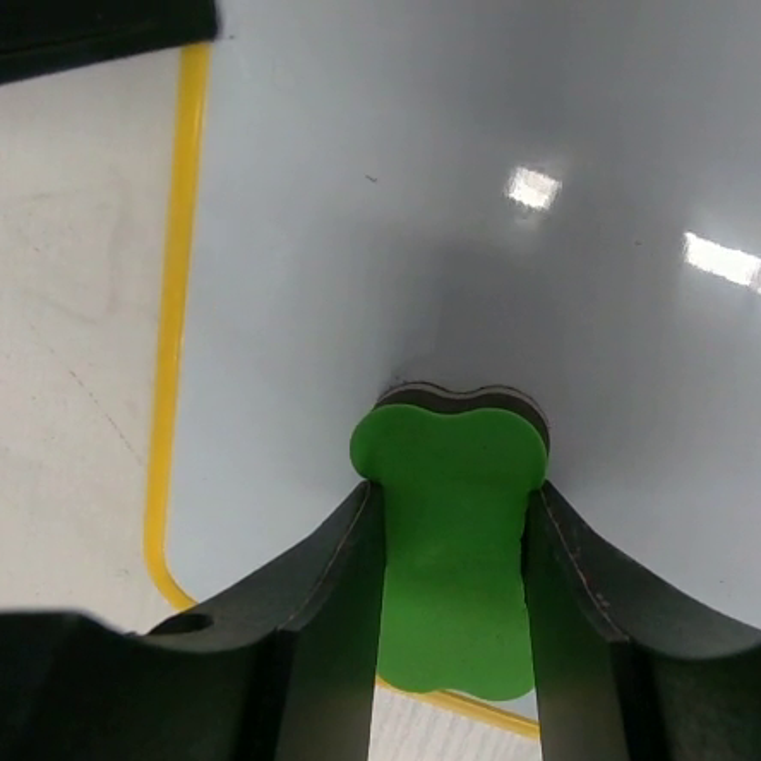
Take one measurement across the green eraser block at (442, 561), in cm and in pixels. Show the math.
Actual size: about 6.5 cm
Endpoints: (435, 689), (452, 412)
Apparent size = sqrt((452 - 435)^2 + (689 - 412)^2) = 278 px
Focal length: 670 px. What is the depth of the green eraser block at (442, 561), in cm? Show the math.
Distance = focal length * actual size / apparent size = 670 * 6.5 / 278 = 15.7 cm
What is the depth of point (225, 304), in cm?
15.6
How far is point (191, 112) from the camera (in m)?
0.141
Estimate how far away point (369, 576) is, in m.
0.113
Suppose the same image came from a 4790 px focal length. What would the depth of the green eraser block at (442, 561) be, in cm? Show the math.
Distance = focal length * actual size / apparent size = 4790 * 6.5 / 278 = 112.0 cm
